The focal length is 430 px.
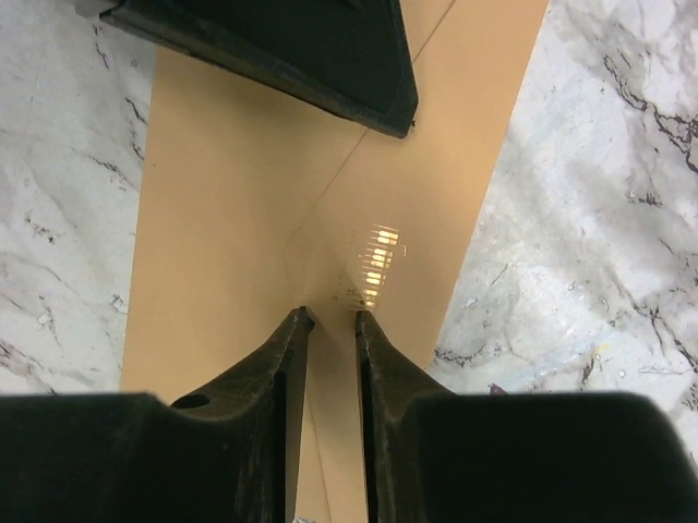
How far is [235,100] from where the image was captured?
13.3cm

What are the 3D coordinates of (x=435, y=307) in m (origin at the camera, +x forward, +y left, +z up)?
(0.150, -0.029, -0.015)

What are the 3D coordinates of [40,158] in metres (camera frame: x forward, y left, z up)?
(0.141, 0.104, 0.035)

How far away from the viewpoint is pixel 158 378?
0.16 metres

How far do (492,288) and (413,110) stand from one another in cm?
6.7

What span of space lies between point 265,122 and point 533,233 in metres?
0.10

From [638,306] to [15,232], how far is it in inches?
8.71

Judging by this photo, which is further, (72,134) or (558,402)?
(72,134)

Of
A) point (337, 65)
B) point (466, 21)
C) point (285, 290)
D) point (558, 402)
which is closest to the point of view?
point (558, 402)

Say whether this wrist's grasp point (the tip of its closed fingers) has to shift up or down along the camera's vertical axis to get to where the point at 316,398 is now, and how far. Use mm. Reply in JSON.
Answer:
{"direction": "down", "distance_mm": 31}

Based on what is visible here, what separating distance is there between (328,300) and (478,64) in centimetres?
8.9

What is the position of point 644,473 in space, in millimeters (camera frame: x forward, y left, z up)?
(30, -21, -15)

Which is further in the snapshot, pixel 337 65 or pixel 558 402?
pixel 337 65

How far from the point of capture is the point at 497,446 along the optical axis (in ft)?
0.10

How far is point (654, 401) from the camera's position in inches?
6.33

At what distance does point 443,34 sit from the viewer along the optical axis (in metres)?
0.13

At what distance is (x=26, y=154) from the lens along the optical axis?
140 mm

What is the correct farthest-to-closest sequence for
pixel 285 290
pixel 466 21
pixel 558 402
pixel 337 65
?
1. pixel 285 290
2. pixel 466 21
3. pixel 337 65
4. pixel 558 402

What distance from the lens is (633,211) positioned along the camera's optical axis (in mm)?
142

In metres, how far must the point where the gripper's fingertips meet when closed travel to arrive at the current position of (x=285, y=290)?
0.02

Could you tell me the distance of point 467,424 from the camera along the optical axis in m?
0.03

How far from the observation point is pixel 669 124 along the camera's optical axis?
0.13 meters

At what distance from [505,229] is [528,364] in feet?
0.17

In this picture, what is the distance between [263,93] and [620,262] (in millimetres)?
132

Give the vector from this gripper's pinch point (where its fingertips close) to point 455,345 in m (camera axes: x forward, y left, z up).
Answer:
(0.007, -0.043, -0.010)

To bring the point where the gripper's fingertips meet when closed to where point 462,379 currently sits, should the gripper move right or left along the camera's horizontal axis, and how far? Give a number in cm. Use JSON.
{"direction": "right", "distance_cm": 4.7}
